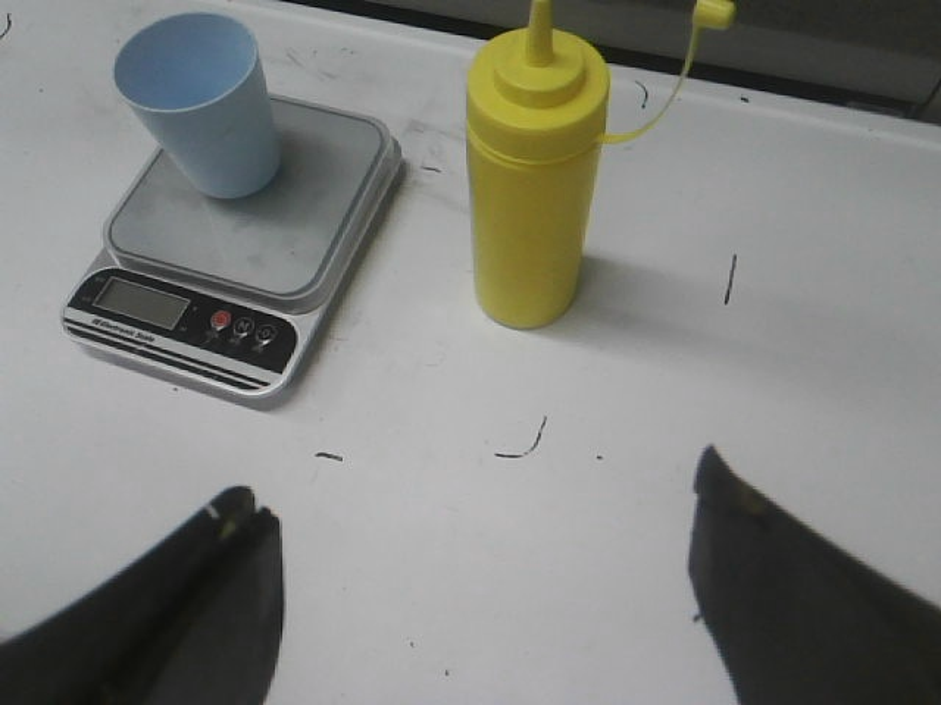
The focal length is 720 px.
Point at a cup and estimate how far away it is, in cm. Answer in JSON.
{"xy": [187, 72], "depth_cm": 41.2}
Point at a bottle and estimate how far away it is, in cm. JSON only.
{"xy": [537, 80], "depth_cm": 28.8}
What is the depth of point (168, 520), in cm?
38.5
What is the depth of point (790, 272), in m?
0.448
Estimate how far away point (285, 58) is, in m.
0.555
